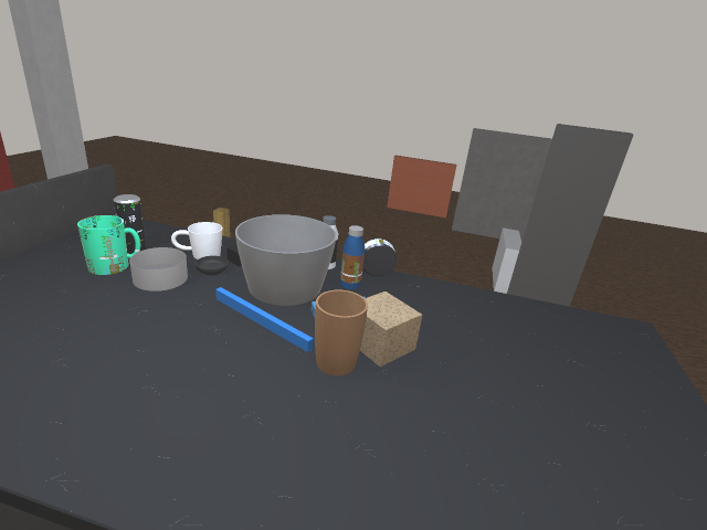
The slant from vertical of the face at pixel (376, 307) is 90°.
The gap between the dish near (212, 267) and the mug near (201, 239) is 14 mm.
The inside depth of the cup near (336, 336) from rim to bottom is 114 mm.
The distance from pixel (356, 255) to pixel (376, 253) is 85 mm.
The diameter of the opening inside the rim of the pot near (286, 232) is 196 mm.
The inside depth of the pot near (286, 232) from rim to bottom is 124 mm.
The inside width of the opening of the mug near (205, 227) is 72 mm.
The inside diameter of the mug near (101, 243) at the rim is 78 mm.
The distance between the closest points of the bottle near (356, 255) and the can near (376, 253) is 24 mm.
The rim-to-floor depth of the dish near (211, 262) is 14 mm.
